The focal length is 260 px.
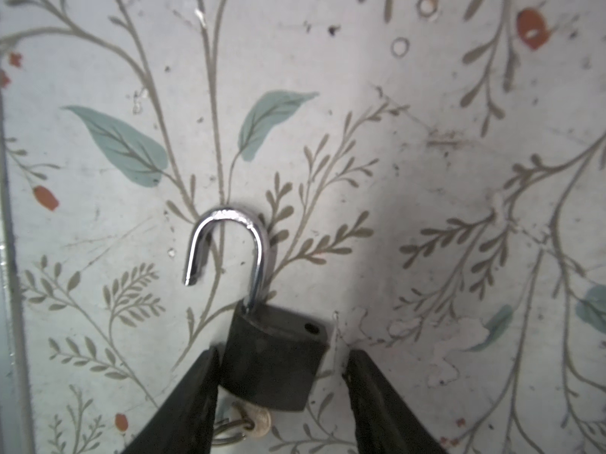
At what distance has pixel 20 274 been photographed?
0.276 ft

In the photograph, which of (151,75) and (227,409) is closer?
(151,75)

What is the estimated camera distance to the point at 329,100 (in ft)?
0.253

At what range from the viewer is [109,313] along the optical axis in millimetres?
90

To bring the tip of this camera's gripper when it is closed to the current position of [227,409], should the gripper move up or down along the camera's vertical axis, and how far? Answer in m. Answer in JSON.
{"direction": "down", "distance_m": 0.020}

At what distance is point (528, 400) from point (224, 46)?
6.41 inches

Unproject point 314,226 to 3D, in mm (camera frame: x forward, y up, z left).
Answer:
(86, 0, -3)

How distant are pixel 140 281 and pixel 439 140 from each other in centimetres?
10.9

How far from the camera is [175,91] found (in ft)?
0.241

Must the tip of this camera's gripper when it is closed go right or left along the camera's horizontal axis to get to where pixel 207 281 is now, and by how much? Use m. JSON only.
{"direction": "left", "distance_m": 0.026}

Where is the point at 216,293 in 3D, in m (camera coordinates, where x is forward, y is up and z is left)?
(0.090, -0.022, 0.031)

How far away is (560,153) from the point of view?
3.36 inches

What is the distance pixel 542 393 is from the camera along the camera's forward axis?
10.8 centimetres

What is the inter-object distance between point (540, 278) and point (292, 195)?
0.298ft

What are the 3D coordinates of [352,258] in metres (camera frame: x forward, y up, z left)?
(0.090, -0.010, -0.017)

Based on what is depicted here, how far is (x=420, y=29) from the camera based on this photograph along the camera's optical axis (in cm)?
7.4

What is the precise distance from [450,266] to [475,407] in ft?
0.193

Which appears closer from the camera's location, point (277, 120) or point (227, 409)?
point (277, 120)

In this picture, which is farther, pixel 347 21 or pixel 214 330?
pixel 214 330

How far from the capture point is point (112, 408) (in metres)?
0.100

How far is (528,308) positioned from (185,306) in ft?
0.407

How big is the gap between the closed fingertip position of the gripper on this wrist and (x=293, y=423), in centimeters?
2.9

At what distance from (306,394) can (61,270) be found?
9.6cm

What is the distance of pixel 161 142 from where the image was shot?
3.02 inches

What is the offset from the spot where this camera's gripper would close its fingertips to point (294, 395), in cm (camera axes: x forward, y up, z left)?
(-0.6, -0.6, -0.5)
